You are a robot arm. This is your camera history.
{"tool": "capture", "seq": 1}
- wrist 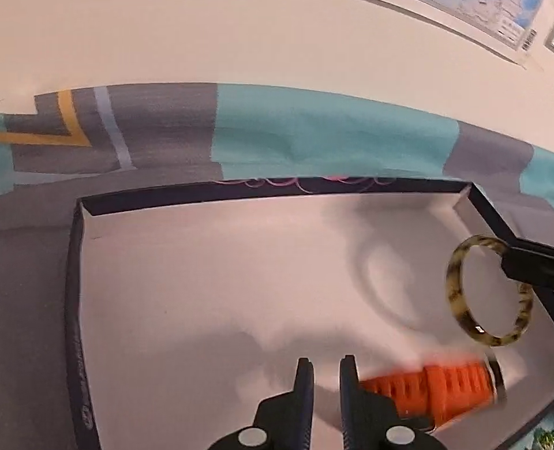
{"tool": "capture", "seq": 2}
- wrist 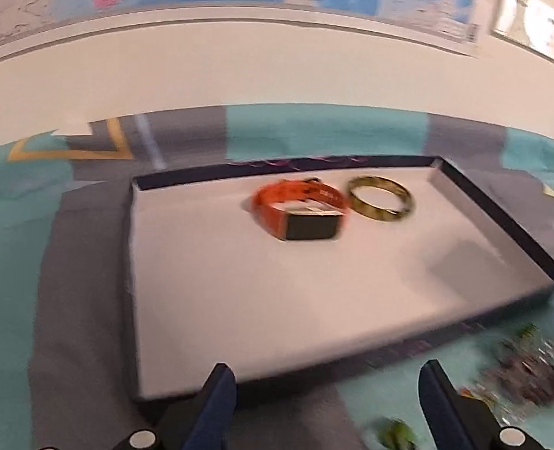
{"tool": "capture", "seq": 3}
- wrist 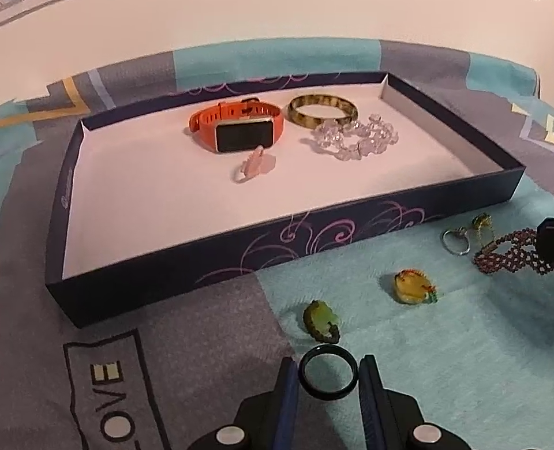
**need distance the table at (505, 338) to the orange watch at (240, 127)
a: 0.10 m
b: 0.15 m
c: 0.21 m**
c

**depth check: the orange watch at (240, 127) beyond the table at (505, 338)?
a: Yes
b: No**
a

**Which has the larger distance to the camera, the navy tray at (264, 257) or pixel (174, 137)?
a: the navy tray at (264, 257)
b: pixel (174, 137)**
b

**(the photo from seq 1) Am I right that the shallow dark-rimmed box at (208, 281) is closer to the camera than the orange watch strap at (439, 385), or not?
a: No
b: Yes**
a

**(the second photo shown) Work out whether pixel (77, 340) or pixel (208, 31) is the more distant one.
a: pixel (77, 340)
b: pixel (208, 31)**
b

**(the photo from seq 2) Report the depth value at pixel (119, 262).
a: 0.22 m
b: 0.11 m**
a

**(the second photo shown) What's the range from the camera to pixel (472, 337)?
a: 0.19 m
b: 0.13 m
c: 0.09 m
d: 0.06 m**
a

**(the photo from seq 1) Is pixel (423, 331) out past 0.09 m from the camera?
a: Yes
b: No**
a

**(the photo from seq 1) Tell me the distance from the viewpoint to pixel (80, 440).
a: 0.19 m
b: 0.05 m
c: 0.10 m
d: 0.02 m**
c

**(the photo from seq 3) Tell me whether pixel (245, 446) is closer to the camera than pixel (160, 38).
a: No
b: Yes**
b

